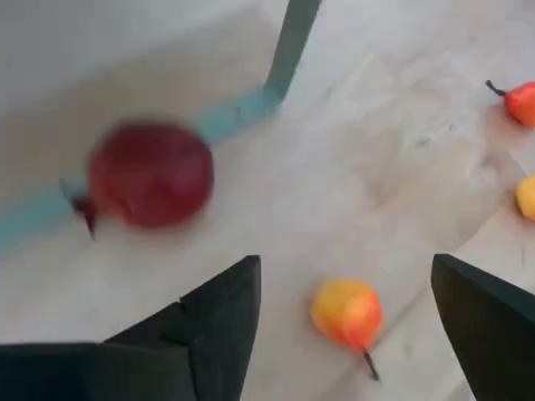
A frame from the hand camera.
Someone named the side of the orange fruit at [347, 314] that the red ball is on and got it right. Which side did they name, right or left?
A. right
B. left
B

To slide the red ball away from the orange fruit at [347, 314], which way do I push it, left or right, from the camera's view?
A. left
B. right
A

